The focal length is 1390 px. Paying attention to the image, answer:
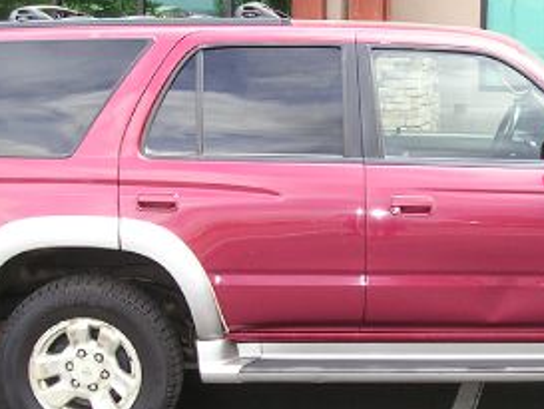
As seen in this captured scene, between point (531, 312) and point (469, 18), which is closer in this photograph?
point (531, 312)

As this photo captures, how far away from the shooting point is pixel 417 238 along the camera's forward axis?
5806 millimetres

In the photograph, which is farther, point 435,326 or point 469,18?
point 469,18

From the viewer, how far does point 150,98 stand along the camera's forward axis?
606cm

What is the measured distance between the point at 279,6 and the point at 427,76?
11.0 meters

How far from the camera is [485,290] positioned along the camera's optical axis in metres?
5.84

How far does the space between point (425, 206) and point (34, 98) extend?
5.80 ft

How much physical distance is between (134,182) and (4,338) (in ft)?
2.87

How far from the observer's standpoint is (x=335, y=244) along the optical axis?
5838 millimetres

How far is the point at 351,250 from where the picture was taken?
5833 mm

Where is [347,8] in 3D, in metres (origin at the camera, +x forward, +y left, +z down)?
(16.05, -0.87, -2.24)

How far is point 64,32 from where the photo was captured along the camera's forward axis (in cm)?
620

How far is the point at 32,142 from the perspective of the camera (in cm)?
609

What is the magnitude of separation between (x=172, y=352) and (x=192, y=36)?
4.53 feet

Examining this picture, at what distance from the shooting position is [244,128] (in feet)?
19.8

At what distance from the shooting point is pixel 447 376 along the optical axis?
18.9 ft

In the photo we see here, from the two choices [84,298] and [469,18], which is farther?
[469,18]

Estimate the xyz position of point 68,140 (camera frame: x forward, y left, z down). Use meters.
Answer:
(6.06, 0.87, -0.27)

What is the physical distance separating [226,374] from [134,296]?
521 mm

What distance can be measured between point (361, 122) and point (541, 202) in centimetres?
84

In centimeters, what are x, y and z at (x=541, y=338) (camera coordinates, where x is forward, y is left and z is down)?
(591, -116, 57)
